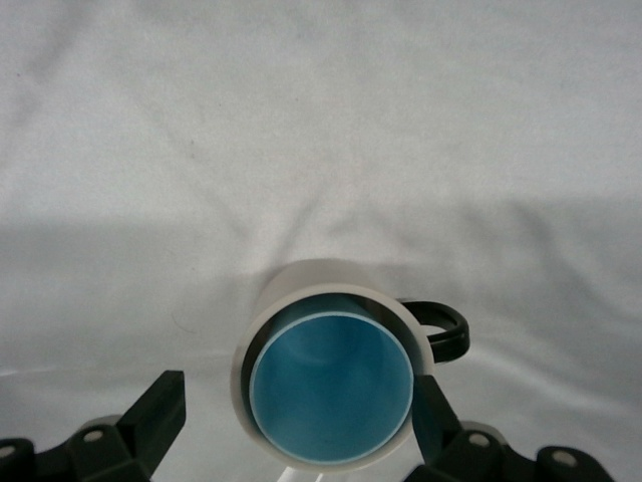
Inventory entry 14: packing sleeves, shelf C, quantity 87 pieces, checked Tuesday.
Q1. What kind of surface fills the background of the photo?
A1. A pale, slightly wrinkled sheet of fabric fills the background.

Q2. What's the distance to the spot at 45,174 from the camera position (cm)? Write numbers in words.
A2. twenty-three centimetres

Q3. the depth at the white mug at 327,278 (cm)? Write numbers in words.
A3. twenty-three centimetres

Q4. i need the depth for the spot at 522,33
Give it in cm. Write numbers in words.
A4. twenty-four centimetres

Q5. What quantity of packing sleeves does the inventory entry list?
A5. 87 pieces

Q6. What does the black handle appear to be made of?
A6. Glossy ceramic or plastic

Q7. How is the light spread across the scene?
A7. The upper part is brighter, while a soft shadow dims the lower part.

